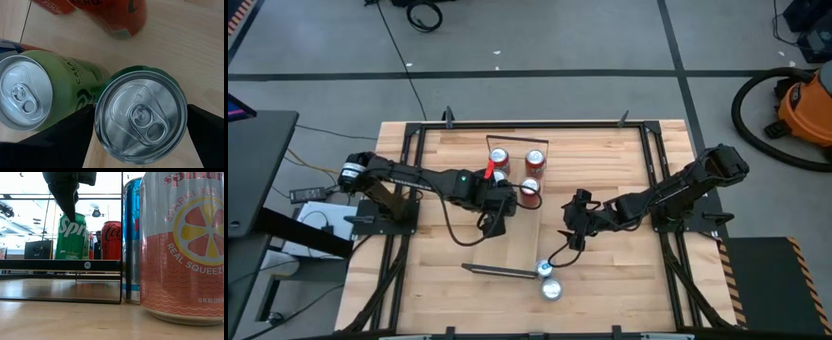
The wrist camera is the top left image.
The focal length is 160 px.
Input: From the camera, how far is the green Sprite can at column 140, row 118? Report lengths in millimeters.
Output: About 90 mm
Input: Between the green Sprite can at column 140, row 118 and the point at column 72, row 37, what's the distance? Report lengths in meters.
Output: About 0.187 m
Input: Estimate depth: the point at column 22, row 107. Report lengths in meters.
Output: About 0.116 m
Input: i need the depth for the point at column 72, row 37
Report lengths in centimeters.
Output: About 23.7 cm
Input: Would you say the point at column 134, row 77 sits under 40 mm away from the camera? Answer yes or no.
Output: No
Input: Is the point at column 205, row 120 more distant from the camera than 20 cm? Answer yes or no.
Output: No
